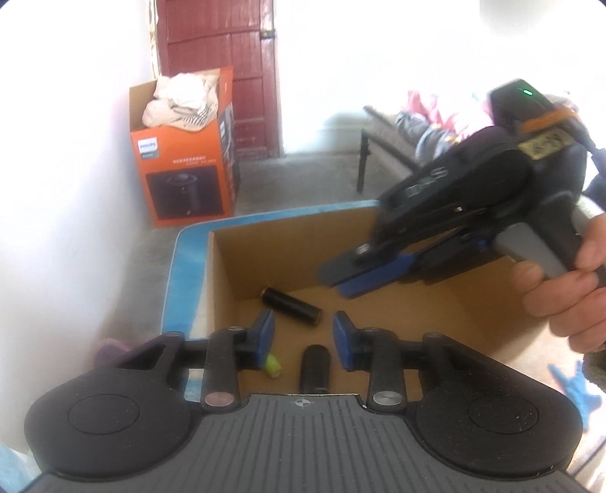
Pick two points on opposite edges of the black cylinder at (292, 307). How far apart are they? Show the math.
Real size ≈ 7.6 cm
Endpoints: (261, 294), (319, 318)
Apparent size = √((319 - 261)² + (318 - 294)²) = 63 px
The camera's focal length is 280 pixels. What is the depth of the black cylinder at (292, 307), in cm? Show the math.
Depth = focal length · real size / apparent size = 280 · 7.6 / 63 = 33.8 cm
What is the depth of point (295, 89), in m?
1.692
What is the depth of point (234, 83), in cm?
159.7
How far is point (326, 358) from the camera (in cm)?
27.9
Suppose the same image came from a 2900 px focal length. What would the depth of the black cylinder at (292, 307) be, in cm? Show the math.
Depth = focal length · real size / apparent size = 2900 · 7.6 / 63 = 349.8 cm
